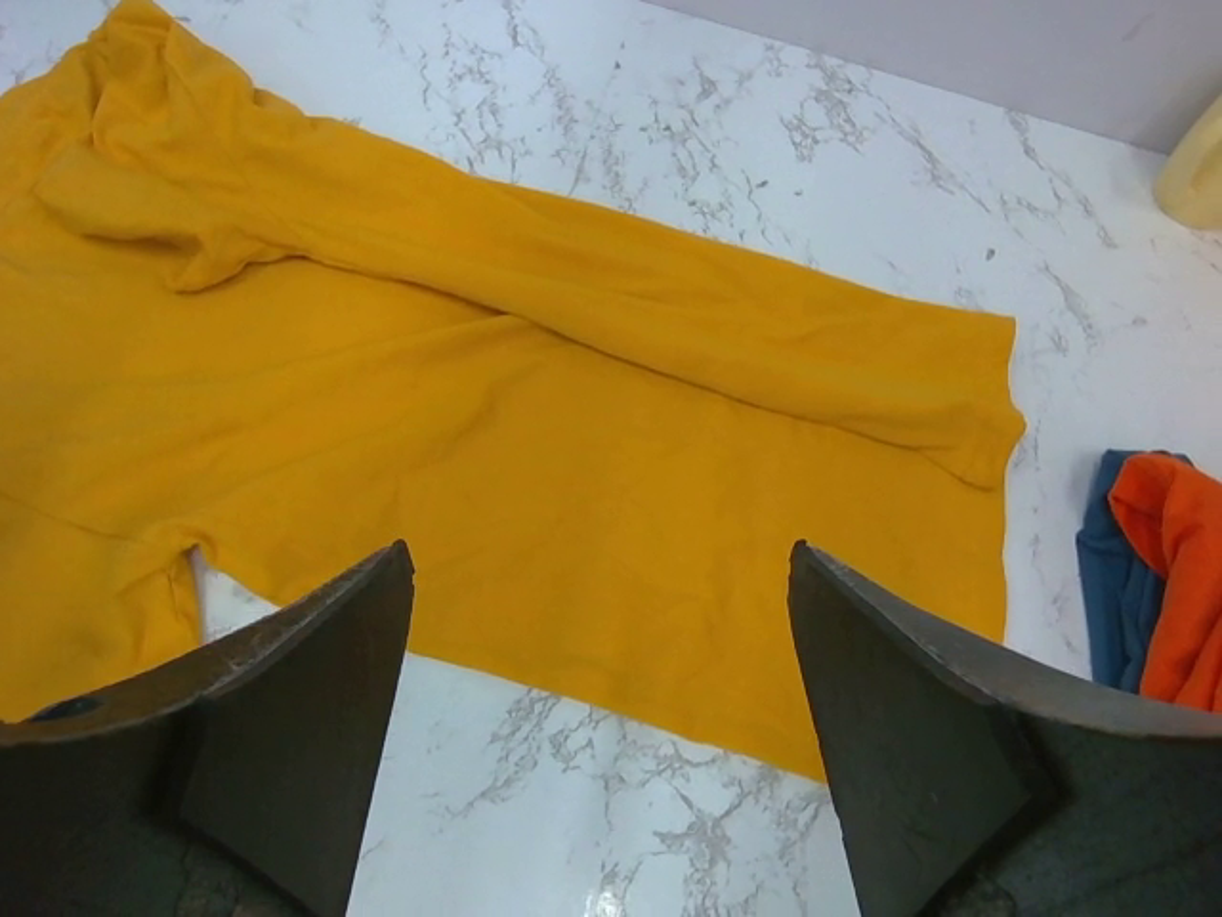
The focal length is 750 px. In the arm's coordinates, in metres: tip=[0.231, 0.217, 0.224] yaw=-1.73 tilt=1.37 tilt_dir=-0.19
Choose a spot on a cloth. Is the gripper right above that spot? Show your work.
Cloth: pixel (298, 344)
Where the gripper would land: (545, 734)
Gap right in the picture ≈ -0.140 m
Gap up in the picture ≈ 0.196 m
Picture right, in the arm's axes = (cos(yaw), sin(yaw)) = (cos(-1.73), sin(-1.73)) = (-0.159, -0.987)
Picture up, in the arm's axes = (-sin(yaw), cos(yaw)) = (0.987, -0.159)
Move = gap right × picture right + gap up × picture up = -0.140 × (-0.159, -0.987) + 0.196 × (0.987, -0.159) = (0.216, 0.107) m
New position = tip + move = (0.231, 0.217) + (0.216, 0.107) = (0.447, 0.324) m
Distance to move = √(0.216² + 0.107²) = 0.241 m
Lined up (within 0.02 m)? 0.241 ≥ 0.02, so no
